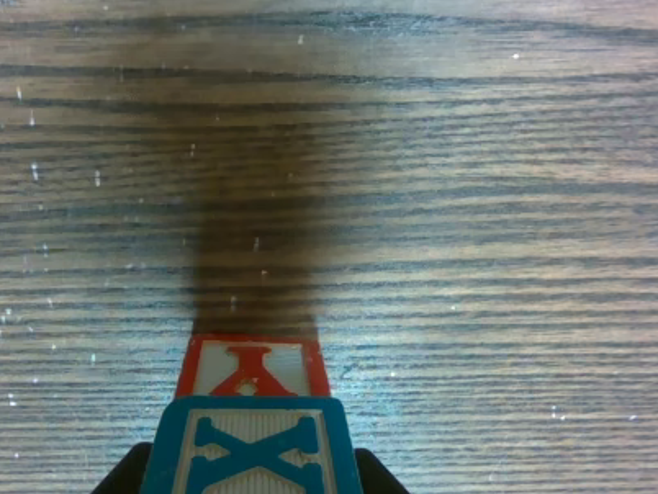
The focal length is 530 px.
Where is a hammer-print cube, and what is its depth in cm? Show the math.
Pixel: (236, 363)
Edge pixels: (182, 366), (322, 364)
Size in the image = √((322 - 182)² + (366 - 364)²) = 140 px
Real size ≈ 2.9 cm
Depth = focal length · real size / size in the image = 530 · 2.9 / 140 = 11.0 cm
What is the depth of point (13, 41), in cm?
10.0
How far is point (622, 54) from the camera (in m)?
0.10
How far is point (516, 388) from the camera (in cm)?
12.9
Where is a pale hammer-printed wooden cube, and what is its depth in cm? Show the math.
Pixel: (251, 486)
Edge pixels: (146, 472), (357, 472)
Size in the image = 357 - 146 = 211 px
Real size ≈ 3.0 cm
Depth = focal length · real size / size in the image = 530 · 3.0 / 211 = 7.5 cm
